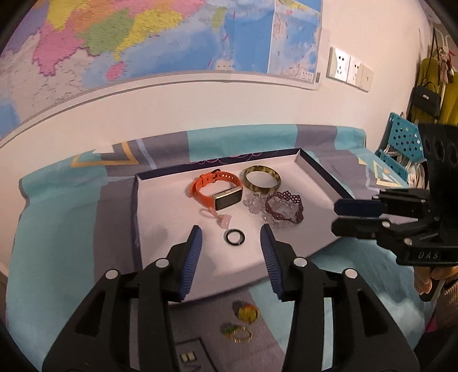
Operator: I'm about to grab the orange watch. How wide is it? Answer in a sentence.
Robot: In reality, the orange watch is 70 mm wide.
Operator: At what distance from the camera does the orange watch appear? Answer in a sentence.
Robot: The orange watch sits 225 mm from the camera.
